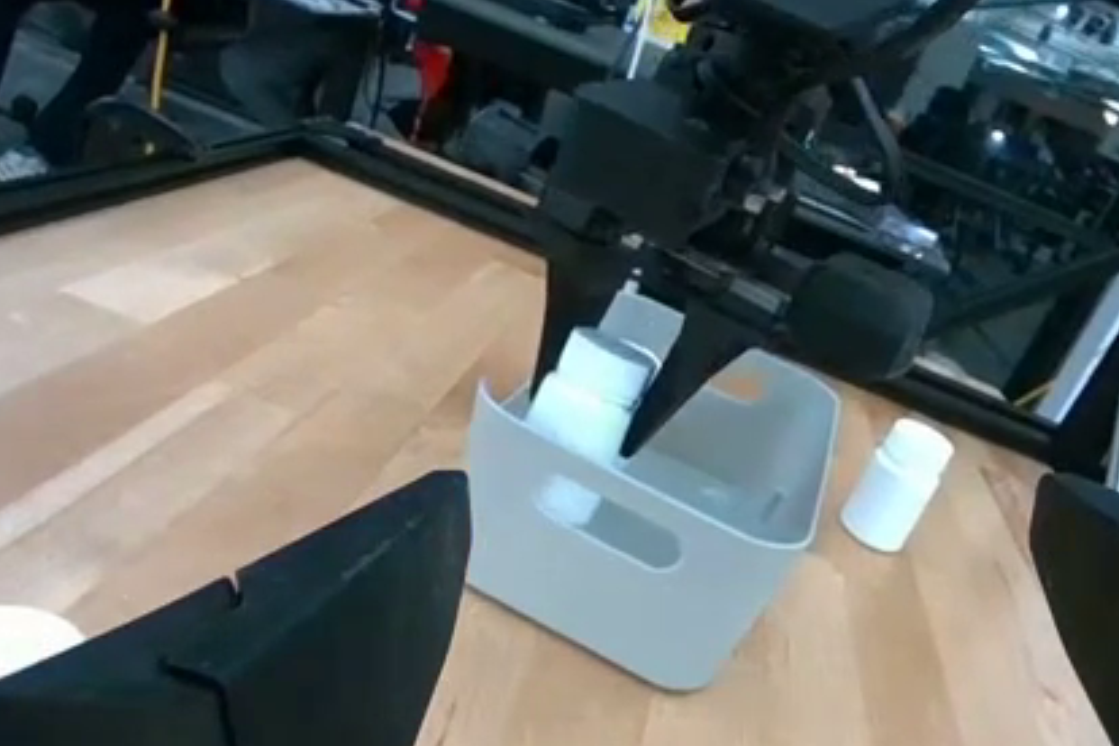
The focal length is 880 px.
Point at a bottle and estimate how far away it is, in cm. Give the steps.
Pixel: (904, 471)
Opposite edges: (863, 543), (932, 427)
Apparent span = √((932 − 863)² + (543 − 427)²) = 135 px
Physical span ≈ 8.0 cm
Distance from the camera = focal length × physical span ÷ apparent span = 880 × 8.0 ÷ 135 = 52.1 cm
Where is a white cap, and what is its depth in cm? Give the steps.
Pixel: (604, 363)
Opposite edges: (565, 345), (645, 385)
Apparent span = √((645 − 565)² + (385 − 345)²) = 89 px
Physical span ≈ 3.5 cm
Distance from the camera = focal length × physical span ÷ apparent span = 880 × 3.5 ÷ 89 = 34.6 cm
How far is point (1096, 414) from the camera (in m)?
0.767
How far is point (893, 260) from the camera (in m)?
1.119
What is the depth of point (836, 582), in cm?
46.6
